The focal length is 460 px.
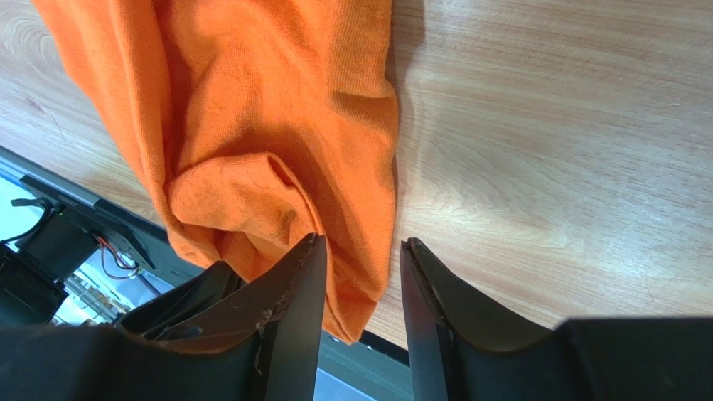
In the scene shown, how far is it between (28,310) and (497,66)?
1.681ft

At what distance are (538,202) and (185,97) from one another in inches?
5.27

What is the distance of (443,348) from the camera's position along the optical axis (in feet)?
0.206

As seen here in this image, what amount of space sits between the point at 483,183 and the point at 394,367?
0.739ft

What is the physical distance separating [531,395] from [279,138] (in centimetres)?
14.3

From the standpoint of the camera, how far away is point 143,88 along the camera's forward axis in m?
0.163

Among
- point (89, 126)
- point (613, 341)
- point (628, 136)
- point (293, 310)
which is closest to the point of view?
point (613, 341)

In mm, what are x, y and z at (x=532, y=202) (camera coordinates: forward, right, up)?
(142, 55, -1)

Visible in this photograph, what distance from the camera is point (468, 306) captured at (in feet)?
0.280

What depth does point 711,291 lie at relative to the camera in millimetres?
130

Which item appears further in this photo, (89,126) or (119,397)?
(89,126)

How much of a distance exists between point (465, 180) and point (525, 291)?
59 mm

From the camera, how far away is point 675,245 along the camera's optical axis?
0.408 ft

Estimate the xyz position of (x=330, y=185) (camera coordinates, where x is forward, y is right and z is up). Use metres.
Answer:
(0.170, -0.009, 0.006)

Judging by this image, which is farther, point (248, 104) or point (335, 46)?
point (248, 104)

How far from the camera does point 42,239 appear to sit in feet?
1.572

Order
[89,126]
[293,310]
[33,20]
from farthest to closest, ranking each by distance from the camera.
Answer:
[89,126] → [33,20] → [293,310]

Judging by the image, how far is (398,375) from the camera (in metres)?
0.342

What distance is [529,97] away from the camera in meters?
0.115

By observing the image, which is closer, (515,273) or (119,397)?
(119,397)

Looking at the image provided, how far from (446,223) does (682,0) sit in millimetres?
106

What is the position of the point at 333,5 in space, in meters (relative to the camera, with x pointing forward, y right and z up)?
(0.113, -0.006, 0.048)

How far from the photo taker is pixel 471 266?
0.613 feet
